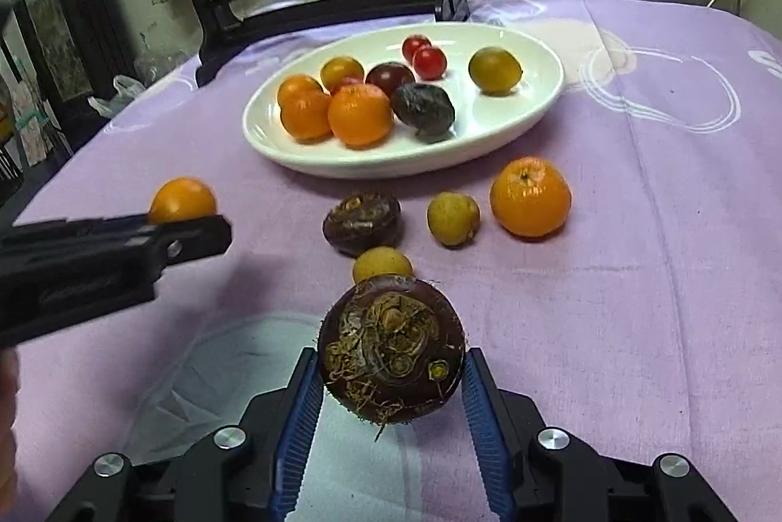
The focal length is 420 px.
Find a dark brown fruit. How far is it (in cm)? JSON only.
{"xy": [392, 344], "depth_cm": 10.8}
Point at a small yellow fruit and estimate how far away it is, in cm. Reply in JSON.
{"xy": [453, 215], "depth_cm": 20.8}
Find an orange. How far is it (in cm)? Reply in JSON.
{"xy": [528, 193], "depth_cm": 19.8}
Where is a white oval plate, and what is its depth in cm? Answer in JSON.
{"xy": [343, 162], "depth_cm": 22.9}
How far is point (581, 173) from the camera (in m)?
0.238
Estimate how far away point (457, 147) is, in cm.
22.1
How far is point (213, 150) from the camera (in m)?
0.352
